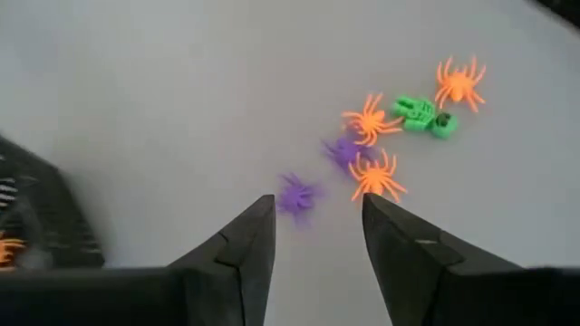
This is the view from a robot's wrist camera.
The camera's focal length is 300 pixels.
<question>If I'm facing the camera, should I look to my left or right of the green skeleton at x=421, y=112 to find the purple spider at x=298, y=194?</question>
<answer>right</answer>
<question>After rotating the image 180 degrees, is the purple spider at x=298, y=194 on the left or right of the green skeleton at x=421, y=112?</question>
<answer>right</answer>
